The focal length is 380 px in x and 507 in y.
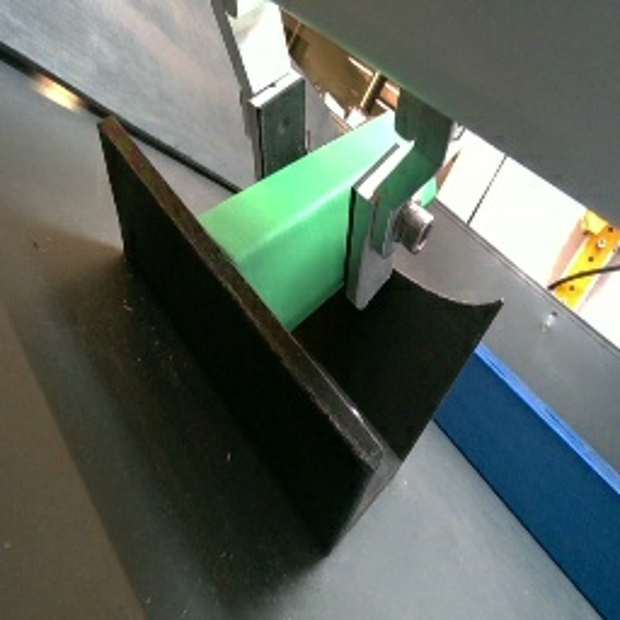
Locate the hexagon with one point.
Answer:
(291, 226)

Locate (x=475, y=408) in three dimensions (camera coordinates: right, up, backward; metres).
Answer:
(0.124, -0.053, -0.270)

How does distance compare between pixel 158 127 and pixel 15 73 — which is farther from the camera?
pixel 158 127

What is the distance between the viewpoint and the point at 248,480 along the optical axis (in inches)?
4.31

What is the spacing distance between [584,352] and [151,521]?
1.916 feet

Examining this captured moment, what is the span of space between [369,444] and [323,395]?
0.012 meters

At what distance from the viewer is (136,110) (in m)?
0.298

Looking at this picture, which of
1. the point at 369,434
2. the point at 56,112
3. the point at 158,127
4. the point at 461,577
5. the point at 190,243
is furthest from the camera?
the point at 158,127

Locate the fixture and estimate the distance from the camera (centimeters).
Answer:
(255, 366), 9.9 centimeters

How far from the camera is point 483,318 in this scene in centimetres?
15.7

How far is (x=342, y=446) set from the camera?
0.267ft

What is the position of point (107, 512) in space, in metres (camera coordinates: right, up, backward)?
(-0.040, -0.031, -0.076)

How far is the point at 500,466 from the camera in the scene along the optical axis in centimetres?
25.8

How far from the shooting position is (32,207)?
136 mm

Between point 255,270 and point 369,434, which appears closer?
point 369,434

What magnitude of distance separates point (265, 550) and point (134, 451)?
3.7cm

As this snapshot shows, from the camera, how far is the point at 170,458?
0.317 ft

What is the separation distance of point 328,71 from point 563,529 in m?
3.349

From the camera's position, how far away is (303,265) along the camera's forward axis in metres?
0.124
